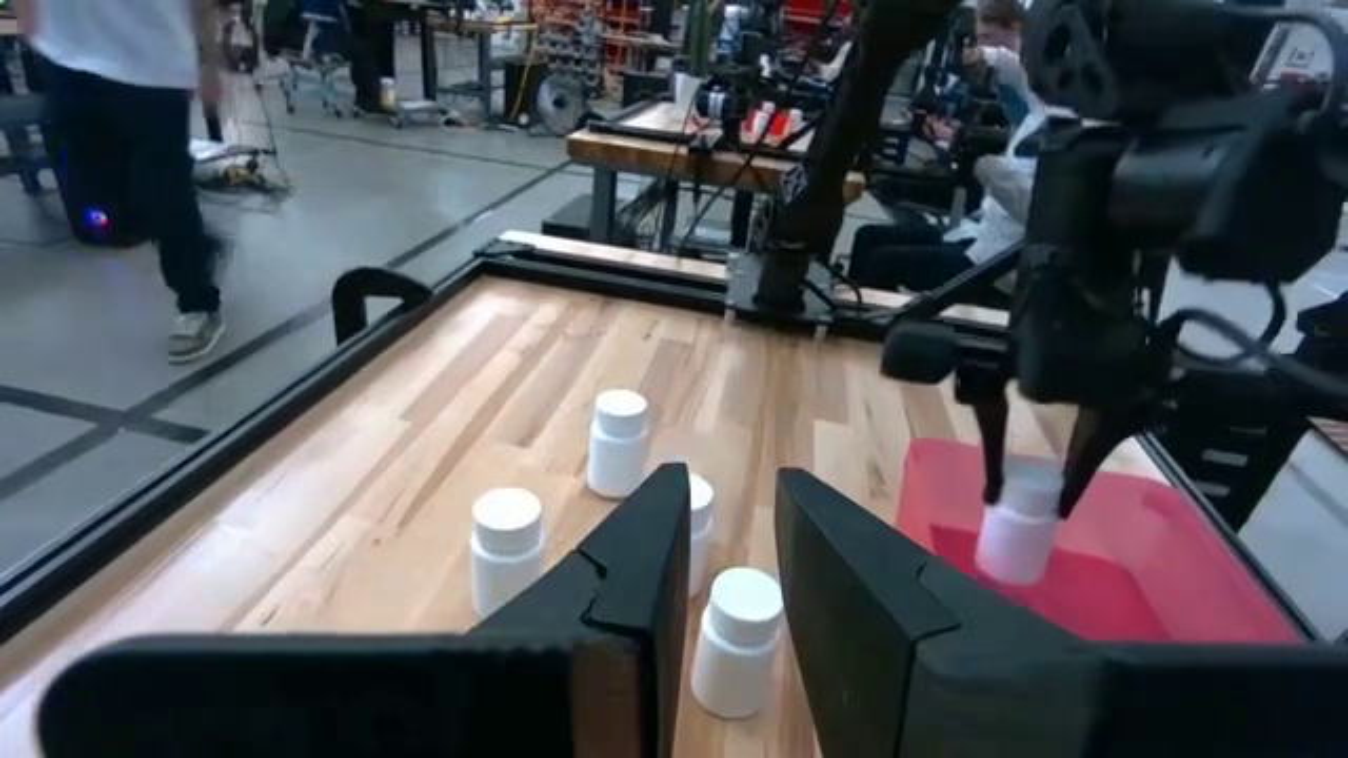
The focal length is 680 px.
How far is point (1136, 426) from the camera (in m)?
0.357
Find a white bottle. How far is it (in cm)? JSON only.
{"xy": [742, 617], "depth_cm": 31.7}
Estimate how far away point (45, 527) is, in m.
1.472
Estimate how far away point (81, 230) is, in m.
2.747
